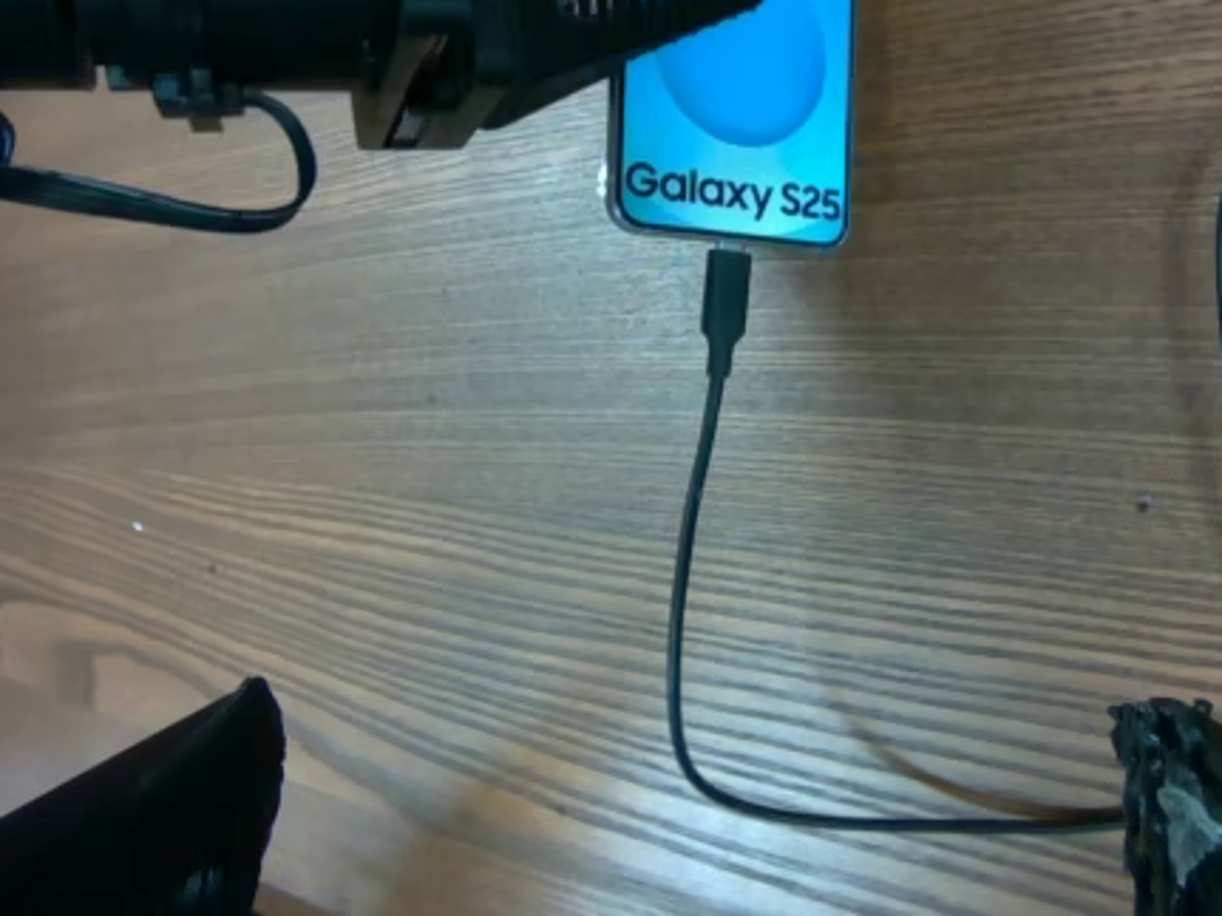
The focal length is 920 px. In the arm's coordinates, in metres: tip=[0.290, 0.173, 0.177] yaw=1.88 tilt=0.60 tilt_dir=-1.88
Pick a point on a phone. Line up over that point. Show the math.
Phone: at (730, 126)
Spot straight below the gripper: (1031, 473)
Gap right in the picture ≈ -0.074 m
Gap up in the picture ≈ 0.094 m
Picture right, in the arm's axes = (cos(yaw), sin(yaw)) = (cos(1.88), sin(1.88)) = (-0.304, 0.953)
Picture up, in the arm's axes = (-sin(yaw), cos(yaw)) = (-0.953, -0.304)
Move = gap right × picture right + gap up × picture up = -0.074 × (-0.304, 0.953) + 0.094 × (-0.953, -0.304) = (-0.067, -0.099) m
Target = tip + move = (0.290, 0.173) + (-0.067, -0.099) = (0.223, 0.074) m
Distance to move = √((-0.067)² + (-0.099)²) = 0.120 m
Already lined up (within 0.02 m)? 0.120 ≥ 0.02, so no
